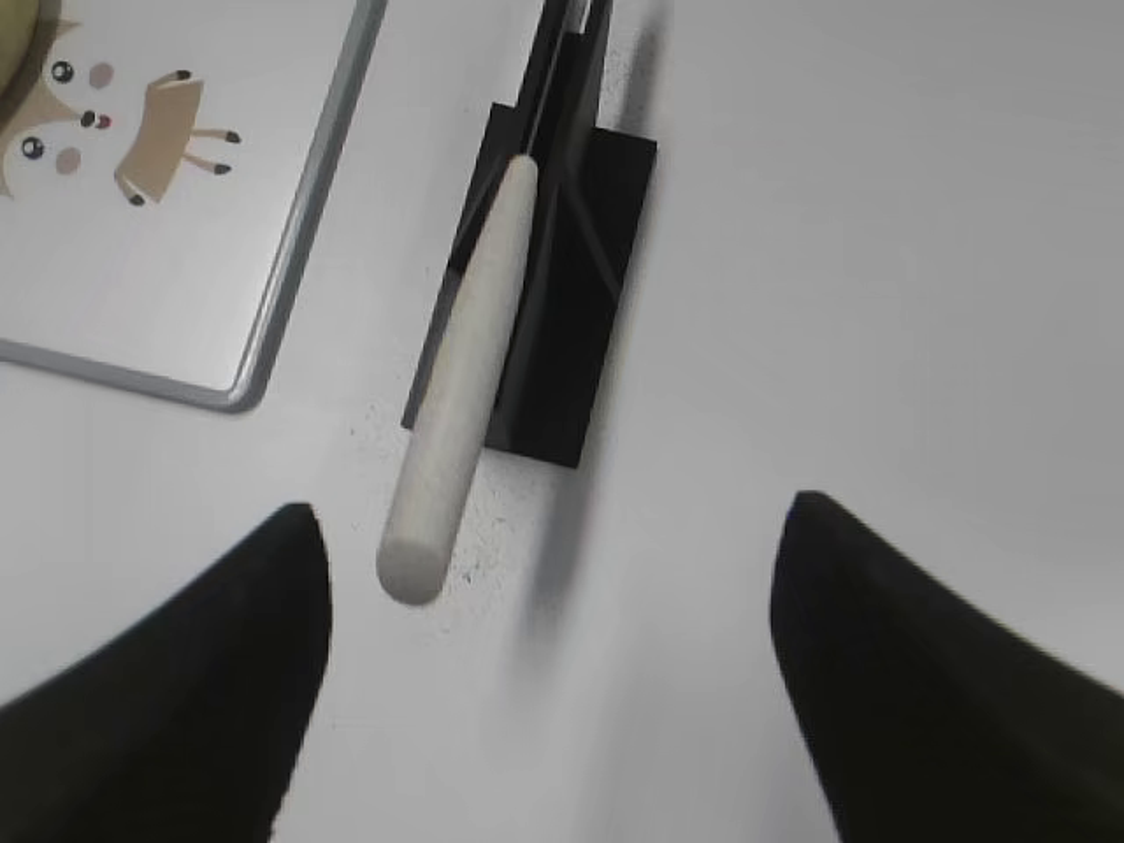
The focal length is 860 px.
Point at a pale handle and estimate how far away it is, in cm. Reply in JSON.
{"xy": [427, 510], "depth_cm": 22.0}
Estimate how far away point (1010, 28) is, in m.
0.415
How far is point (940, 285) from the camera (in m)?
0.393
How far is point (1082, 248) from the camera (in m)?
0.397
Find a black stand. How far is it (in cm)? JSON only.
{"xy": [580, 324], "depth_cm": 38.1}
